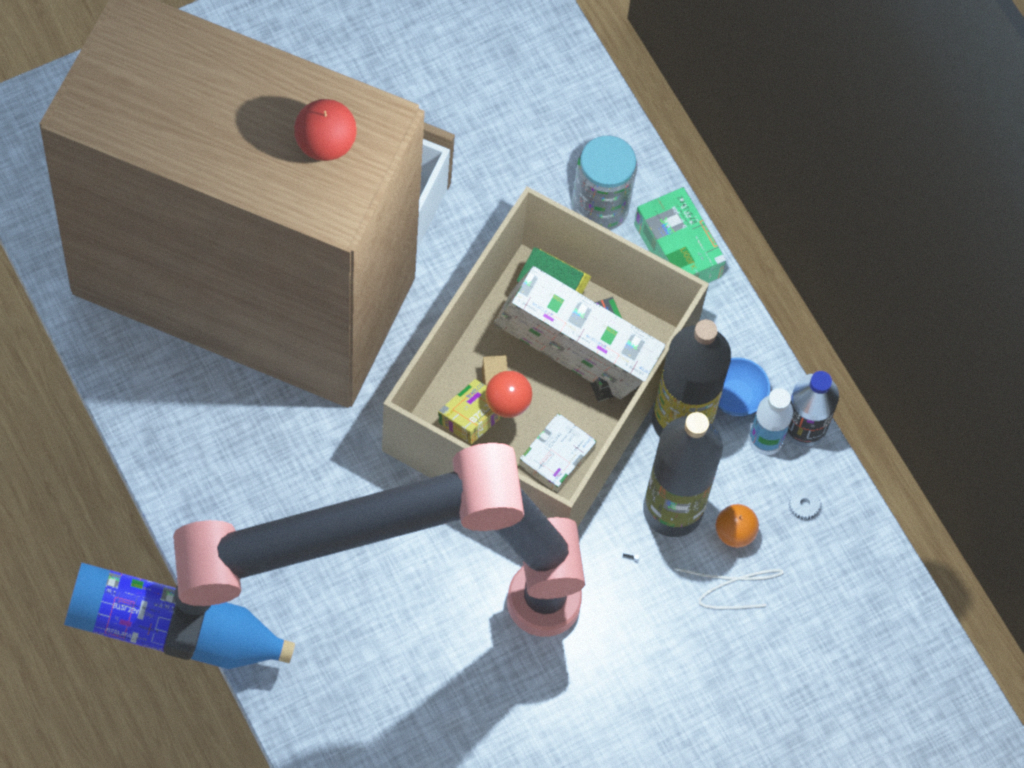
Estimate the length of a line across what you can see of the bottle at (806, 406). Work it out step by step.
True size: about 6.4 cm
Edges: (790, 400), (832, 416)
Apparent size = sqrt((832 - 790)^2 + (416 - 400)^2) = 45 px
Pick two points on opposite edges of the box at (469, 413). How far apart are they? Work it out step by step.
True size: about 6.8 cm
Edges: (455, 397), (485, 431)
Apparent size = sqrt((485 - 455)^2 + (431 - 397)^2) = 45 px
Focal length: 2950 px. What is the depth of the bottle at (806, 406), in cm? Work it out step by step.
Distance from the camera = focal length * true size / apparent size = 2950 * 6.4 / 45 = 419.6 cm
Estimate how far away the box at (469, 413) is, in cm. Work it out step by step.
Distance from the camera = focal length * true size / apparent size = 2950 * 6.8 / 45 = 445.8 cm
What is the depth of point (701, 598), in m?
4.183
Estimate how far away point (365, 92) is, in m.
3.916
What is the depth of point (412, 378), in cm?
415.8
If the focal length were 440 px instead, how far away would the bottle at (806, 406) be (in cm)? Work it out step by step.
Distance from the camera = focal length * true size / apparent size = 440 * 6.4 / 45 = 62.6 cm
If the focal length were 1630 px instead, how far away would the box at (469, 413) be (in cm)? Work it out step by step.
Distance from the camera = focal length * true size / apparent size = 1630 * 6.8 / 45 = 246.3 cm
